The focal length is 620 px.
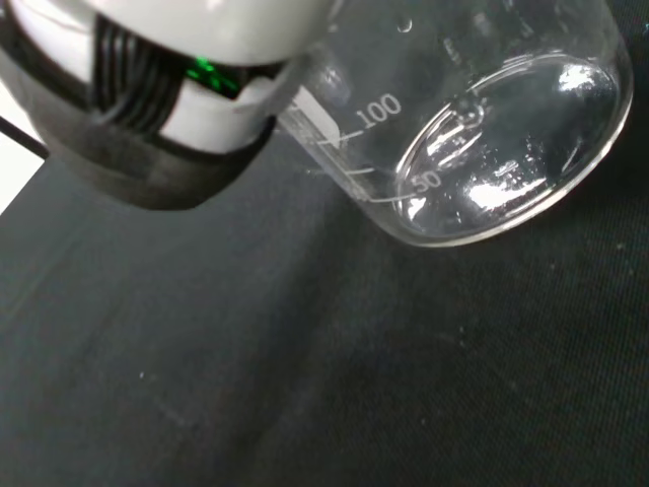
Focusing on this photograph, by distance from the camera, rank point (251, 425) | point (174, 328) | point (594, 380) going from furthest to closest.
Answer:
1. point (174, 328)
2. point (251, 425)
3. point (594, 380)

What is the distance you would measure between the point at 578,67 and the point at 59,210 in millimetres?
372

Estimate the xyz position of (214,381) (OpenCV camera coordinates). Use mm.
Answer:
(-30, 36, 164)

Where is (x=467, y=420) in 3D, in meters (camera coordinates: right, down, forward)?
(0.024, 0.030, 0.106)

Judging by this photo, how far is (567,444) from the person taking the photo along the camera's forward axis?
0.092m

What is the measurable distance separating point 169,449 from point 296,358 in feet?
0.139

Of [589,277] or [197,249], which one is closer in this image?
[589,277]

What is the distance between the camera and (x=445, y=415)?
0.360 ft

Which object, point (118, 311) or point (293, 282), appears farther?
point (118, 311)

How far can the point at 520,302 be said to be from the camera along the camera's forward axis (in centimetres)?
11.5

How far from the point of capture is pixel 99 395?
20.3 cm

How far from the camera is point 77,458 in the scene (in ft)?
0.609

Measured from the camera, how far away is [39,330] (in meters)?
0.286

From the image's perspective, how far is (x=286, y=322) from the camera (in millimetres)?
160

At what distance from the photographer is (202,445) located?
0.492ft

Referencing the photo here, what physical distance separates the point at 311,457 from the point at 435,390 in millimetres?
29

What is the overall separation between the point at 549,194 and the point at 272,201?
0.355ft

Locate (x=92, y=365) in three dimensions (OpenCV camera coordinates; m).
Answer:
(-0.083, 0.043, 0.222)

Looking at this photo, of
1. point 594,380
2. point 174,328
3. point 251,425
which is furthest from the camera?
point 174,328

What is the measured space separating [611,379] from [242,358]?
9.5 cm

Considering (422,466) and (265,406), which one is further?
(265,406)

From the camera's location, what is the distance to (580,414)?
3.70 inches

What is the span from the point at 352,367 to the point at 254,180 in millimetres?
117
